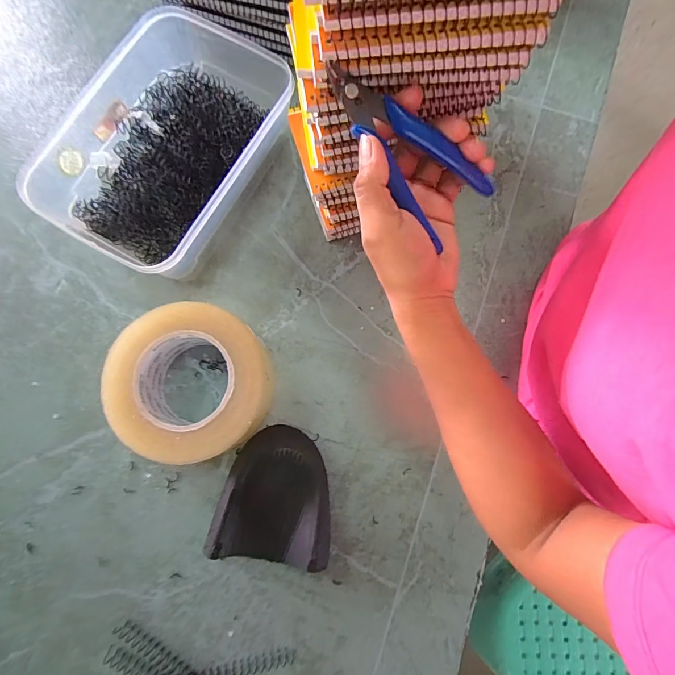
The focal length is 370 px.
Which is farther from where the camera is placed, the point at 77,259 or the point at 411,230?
the point at 77,259

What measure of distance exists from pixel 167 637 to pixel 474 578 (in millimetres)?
267

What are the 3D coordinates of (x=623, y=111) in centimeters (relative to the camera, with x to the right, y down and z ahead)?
(108.3, -85.7, 141.7)

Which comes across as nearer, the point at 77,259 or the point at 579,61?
the point at 77,259

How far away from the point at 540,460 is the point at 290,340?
0.23m

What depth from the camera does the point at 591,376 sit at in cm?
19.4

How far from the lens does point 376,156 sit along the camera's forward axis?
0.698 feet

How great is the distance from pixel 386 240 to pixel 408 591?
301 millimetres

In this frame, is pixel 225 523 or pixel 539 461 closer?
pixel 539 461

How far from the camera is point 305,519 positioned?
0.30 m

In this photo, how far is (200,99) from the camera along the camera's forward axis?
384mm

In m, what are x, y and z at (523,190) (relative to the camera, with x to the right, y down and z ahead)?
(0.196, -0.156, 0.395)

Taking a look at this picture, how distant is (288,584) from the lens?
0.33 m

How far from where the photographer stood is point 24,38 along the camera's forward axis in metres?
0.43

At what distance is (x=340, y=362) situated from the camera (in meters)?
0.36

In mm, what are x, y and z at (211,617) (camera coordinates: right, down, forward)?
(-107, 239, 320)

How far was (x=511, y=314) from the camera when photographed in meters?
0.37

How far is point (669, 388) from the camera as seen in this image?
0.512ft

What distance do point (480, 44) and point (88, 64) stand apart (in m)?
0.44

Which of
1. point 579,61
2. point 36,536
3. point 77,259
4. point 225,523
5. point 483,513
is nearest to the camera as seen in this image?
point 483,513

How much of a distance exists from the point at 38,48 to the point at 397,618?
0.70 metres

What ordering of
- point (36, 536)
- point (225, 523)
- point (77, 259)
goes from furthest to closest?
1. point (77, 259)
2. point (36, 536)
3. point (225, 523)

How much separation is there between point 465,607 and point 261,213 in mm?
413
